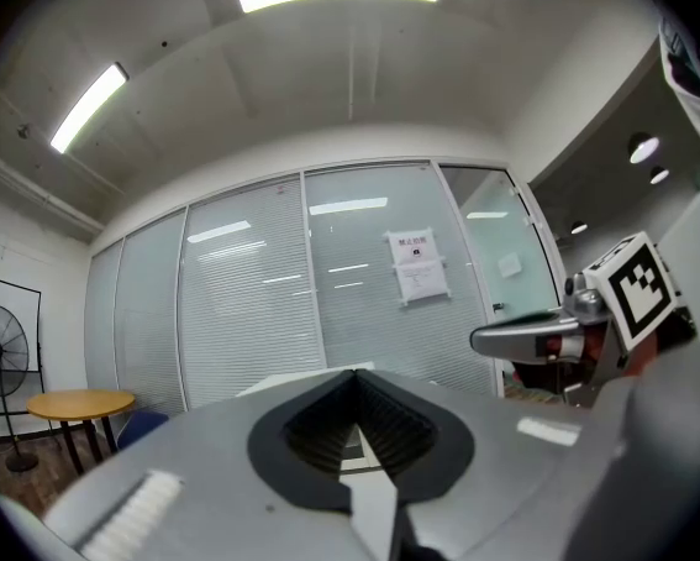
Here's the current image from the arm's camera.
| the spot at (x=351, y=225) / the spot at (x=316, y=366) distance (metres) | 0.91 |
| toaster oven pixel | No toaster oven visible. |
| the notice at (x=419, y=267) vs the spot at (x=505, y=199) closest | notice at (x=419, y=267) |
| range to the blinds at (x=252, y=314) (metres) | 1.08 |
